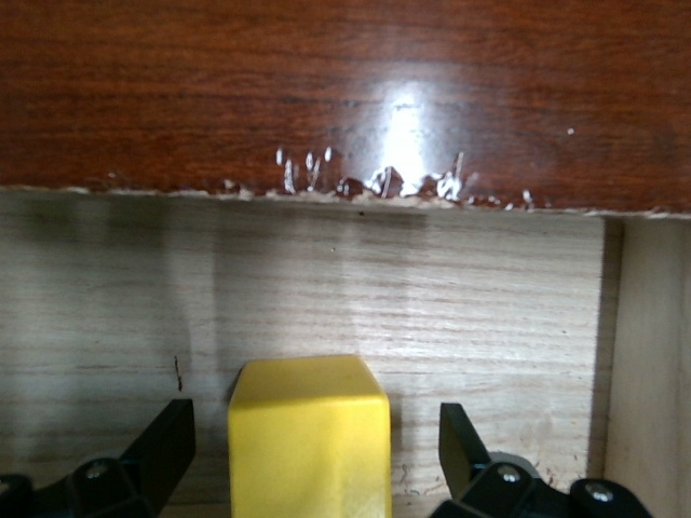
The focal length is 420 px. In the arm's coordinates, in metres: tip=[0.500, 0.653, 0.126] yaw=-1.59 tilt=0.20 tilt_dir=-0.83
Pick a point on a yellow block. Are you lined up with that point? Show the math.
Yellow block: pixel (308, 418)
Where the gripper would land: (320, 412)
Gap right in the image ≈ -0.007 m
Gap up in the image ≈ 0.012 m
Image right, in the arm's axes = (cos(yaw), sin(yaw)) = (cos(-1.59), sin(-1.59)) = (-0.019, -1.000)
Image up, in the arm's axes = (-sin(yaw), cos(yaw)) = (1.000, -0.019)
Move = gap right × image right + gap up × image up = -0.007 × (-0.019, -1.000) + 0.012 × (1.000, -0.019) = (0.012, 0.007) m
New position = tip + move = (0.500, 0.653) + (0.012, 0.007) = (0.512, 0.660) m
Distance to move = √(0.012² + 0.007²) = 0.014 m
Lined up (within 0.02 m)? 0.014 < 0.02, so yes
